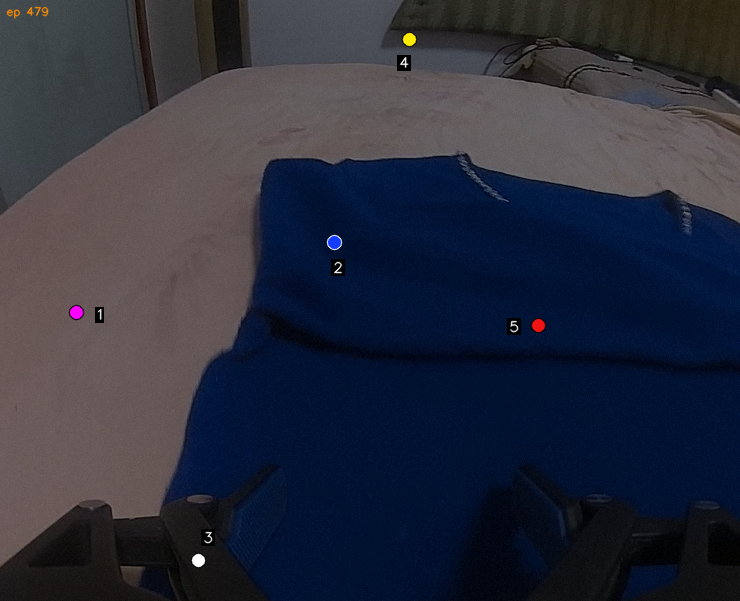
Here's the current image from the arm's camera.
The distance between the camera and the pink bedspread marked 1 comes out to 24 cm.
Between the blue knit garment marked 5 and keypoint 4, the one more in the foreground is the blue knit garment marked 5.
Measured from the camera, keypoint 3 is 7 cm away.
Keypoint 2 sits 26 cm from the camera.
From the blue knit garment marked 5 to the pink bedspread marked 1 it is 24 cm.
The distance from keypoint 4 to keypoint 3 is 149 cm.
